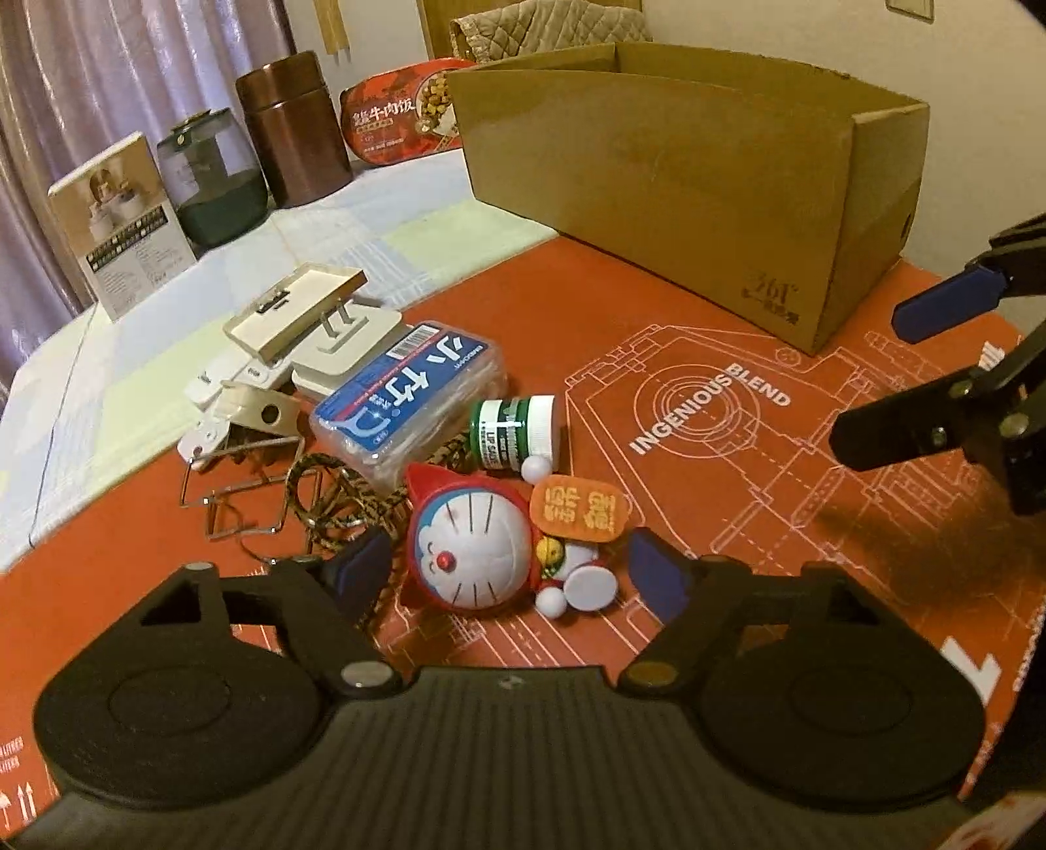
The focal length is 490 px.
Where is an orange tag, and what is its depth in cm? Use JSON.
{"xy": [579, 514], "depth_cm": 14.8}
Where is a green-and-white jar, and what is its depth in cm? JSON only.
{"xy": [517, 432], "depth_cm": 18.8}
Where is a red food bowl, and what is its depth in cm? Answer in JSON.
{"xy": [406, 112], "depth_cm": 53.3}
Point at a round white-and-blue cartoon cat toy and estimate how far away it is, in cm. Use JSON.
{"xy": [471, 543], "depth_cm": 14.1}
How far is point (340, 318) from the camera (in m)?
0.272
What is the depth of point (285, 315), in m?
0.297
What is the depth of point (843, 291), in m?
0.208
